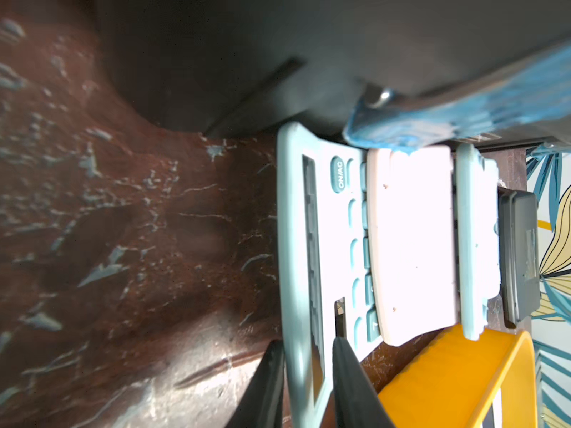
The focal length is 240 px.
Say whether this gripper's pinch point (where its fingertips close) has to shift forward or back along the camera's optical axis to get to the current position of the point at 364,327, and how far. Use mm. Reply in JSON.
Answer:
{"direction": "forward", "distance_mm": 43}

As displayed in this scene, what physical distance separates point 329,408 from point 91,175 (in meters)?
0.172

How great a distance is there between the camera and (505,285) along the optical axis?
19.9 centimetres

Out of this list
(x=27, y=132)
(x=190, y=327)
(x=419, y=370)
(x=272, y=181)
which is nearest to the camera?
(x=27, y=132)

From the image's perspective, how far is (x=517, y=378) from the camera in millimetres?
223

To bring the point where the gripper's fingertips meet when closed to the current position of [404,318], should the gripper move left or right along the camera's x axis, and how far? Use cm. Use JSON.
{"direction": "right", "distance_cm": 6.4}

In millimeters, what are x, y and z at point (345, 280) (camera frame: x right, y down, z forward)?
(33, 34, 127)

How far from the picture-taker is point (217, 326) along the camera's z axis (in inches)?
4.61

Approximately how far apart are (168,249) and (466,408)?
0.193 meters

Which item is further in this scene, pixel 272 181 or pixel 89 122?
pixel 272 181

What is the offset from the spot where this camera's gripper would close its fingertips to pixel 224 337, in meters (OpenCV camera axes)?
(-0.038, 0.006, 0.024)

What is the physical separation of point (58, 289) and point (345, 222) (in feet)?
0.389

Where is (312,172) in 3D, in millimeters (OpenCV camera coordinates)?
(12, -17, 106)

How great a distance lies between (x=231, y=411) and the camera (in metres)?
0.120

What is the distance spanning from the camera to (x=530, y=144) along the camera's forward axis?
0.177m

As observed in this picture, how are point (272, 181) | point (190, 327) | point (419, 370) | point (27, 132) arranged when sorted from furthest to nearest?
point (419, 370) > point (272, 181) > point (190, 327) > point (27, 132)

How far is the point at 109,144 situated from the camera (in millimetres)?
96

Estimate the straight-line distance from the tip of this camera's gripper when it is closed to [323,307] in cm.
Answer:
2.1

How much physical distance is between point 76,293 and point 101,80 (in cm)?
7.3

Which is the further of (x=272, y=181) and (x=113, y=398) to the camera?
(x=272, y=181)

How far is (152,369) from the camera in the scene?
10.3 cm

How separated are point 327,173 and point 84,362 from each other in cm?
11.7

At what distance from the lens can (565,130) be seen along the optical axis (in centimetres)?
10.8

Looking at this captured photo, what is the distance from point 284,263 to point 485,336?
9.22 inches

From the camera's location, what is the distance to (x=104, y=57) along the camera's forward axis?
0.096 meters

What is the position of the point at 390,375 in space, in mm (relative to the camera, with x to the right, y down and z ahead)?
(86, 124, 189)

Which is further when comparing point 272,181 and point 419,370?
point 419,370
